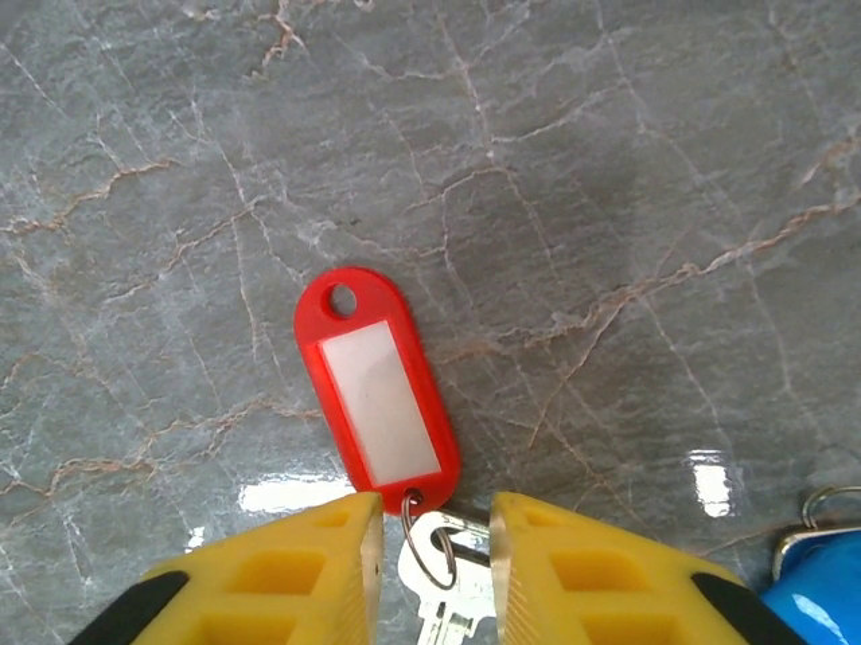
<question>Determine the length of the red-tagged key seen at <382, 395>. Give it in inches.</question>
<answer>1.9 inches</answer>
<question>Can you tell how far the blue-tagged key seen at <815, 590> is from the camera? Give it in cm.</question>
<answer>8.5 centimeters</answer>
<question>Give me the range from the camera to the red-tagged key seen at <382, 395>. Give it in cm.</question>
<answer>9.7 centimeters</answer>
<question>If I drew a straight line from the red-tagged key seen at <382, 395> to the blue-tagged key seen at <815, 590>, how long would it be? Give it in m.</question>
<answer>0.079 meters</answer>
